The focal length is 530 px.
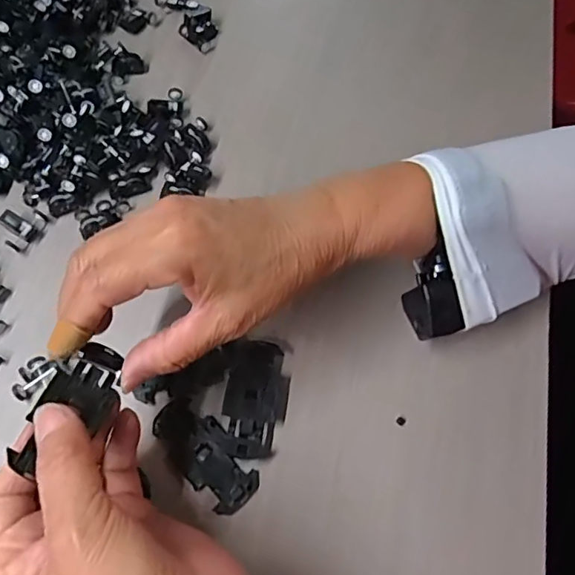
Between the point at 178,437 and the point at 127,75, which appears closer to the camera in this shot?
the point at 178,437

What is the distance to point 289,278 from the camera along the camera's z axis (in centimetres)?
25.3

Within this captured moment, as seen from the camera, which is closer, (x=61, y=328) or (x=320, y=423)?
(x=61, y=328)

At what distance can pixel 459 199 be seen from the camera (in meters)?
0.269

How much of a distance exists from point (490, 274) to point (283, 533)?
174mm

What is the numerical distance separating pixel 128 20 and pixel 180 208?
0.294m

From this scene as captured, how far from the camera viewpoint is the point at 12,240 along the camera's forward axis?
356 millimetres

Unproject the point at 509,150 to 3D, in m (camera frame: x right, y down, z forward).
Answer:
(0.126, -0.079, 0.304)

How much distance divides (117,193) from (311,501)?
0.768 feet

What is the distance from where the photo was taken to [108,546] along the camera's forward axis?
0.649 feet

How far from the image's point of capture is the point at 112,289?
22.6 cm

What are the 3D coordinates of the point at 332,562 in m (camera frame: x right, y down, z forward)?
(0.022, 0.139, 0.287)

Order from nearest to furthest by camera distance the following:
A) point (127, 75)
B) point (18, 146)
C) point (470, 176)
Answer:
point (470, 176) < point (18, 146) < point (127, 75)

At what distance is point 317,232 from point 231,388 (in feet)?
0.363

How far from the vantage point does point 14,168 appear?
36.8 cm

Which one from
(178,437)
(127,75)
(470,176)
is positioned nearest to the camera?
(470,176)

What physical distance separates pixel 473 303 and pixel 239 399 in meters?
0.140

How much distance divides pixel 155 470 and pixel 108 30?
360 millimetres

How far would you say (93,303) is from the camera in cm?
22.8

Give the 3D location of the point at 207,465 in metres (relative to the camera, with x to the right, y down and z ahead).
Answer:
(-0.045, 0.096, 0.299)

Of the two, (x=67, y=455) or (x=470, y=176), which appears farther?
(x=470, y=176)

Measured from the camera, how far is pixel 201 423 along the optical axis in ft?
1.011

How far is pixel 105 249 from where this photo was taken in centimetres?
23.8
